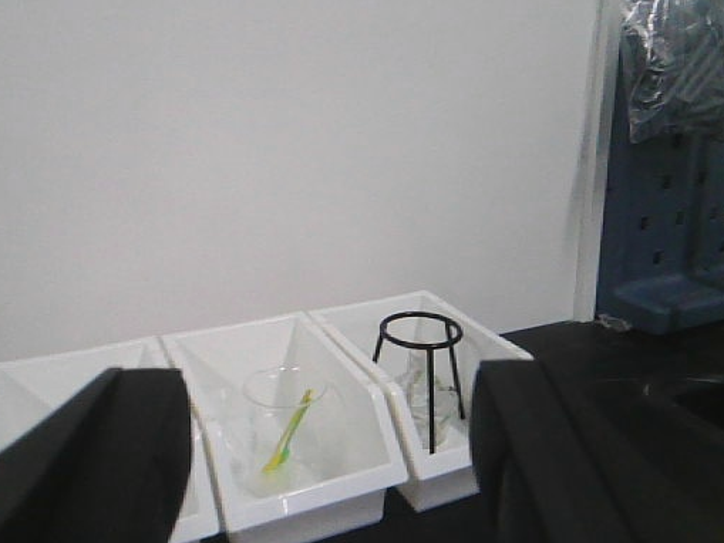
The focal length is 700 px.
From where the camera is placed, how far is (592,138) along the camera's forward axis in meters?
0.929

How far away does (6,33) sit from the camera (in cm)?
60.1

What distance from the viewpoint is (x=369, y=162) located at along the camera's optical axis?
0.802m

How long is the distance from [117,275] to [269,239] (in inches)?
6.53

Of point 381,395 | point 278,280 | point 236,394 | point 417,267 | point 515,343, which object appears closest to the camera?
point 381,395

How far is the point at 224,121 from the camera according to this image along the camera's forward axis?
71.1 cm

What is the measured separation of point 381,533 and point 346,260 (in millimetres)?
326

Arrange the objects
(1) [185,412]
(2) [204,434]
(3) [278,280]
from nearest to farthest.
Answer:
(1) [185,412] → (2) [204,434] → (3) [278,280]

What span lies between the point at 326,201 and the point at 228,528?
385 mm

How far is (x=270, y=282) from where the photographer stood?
79.3cm

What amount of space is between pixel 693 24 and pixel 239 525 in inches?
30.55

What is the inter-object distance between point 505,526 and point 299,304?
2.386ft

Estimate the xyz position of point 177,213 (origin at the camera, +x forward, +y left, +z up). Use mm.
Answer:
(720, 193, 60)

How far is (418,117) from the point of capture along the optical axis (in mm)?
812

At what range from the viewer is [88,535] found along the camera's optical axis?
8.0 cm

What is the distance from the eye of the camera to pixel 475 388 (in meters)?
0.115

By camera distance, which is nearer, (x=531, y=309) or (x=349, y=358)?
(x=349, y=358)

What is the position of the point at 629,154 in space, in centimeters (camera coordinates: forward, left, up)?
(93.3, -35.0, 15.5)

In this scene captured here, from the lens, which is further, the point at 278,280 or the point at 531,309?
the point at 531,309

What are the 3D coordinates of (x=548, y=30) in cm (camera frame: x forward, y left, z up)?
(85.6, -22.7, 29.5)

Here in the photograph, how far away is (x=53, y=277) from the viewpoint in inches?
26.95

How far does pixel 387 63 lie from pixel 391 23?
0.043m

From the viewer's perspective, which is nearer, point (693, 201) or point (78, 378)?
point (78, 378)
